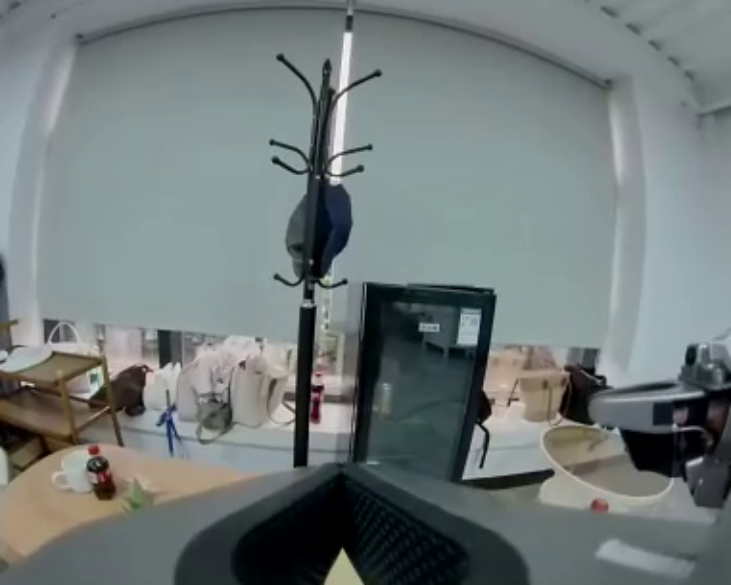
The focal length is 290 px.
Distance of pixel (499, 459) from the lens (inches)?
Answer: around 51.4 inches
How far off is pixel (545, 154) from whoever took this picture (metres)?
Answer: around 1.473 metres
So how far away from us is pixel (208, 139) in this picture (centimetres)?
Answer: around 123.4 centimetres
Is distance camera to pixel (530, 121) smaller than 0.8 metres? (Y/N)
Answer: N
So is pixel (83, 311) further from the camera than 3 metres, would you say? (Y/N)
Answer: N
